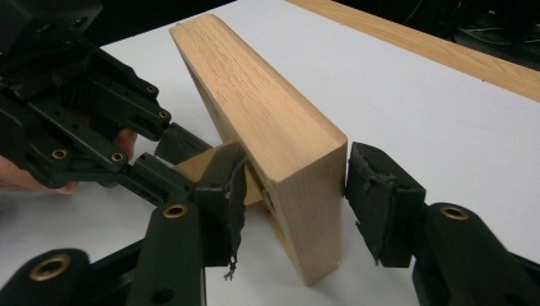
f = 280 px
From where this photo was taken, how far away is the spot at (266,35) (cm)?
About 40.1 cm from the camera.
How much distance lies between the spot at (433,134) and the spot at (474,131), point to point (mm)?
They're about 36 mm apart.
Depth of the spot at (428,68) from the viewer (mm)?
I'd estimate 314 mm.
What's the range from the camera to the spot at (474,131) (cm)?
Its depth is about 24.3 cm.
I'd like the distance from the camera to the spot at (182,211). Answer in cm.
The spot at (182,211) sits about 6.8 cm away.
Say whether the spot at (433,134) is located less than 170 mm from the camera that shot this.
no
